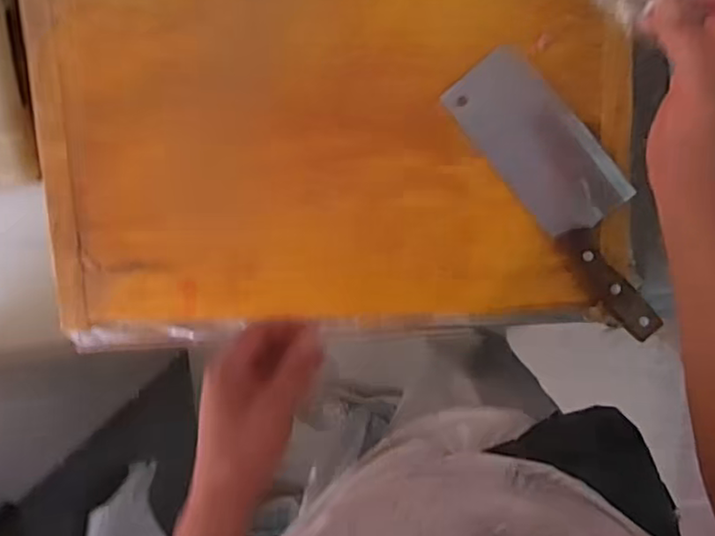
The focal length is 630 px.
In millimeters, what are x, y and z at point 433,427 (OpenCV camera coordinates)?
(75, 155, 613)

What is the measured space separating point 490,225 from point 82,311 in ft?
1.400

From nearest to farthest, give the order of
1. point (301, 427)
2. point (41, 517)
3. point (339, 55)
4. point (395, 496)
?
point (395, 496), point (339, 55), point (41, 517), point (301, 427)

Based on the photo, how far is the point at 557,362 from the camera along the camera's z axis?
3.993 feet

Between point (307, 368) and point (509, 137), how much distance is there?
30.2 cm

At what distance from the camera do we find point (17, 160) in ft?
2.201

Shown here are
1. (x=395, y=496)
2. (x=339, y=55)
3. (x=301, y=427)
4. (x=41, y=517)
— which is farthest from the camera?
(x=301, y=427)

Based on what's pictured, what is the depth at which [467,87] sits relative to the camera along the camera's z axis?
0.600m

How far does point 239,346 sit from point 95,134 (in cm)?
29.6

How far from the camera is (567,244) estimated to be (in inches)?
23.98

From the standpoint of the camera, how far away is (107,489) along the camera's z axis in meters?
1.090

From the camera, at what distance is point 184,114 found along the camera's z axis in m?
0.631

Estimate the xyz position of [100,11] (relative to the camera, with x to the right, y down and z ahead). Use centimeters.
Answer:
(-24.4, -24.5, 61.0)

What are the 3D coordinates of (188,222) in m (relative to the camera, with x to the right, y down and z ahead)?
(-0.171, -0.047, 0.651)

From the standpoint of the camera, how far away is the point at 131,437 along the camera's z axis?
1.198 m

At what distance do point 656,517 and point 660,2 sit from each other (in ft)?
1.387

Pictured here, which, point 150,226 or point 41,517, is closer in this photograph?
point 150,226

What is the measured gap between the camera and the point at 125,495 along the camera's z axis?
107.7 cm

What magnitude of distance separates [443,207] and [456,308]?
10.4 cm

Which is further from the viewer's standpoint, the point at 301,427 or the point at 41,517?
the point at 301,427

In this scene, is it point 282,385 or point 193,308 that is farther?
point 193,308

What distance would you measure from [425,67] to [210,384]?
0.353 meters

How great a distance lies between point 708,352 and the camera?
41.9cm
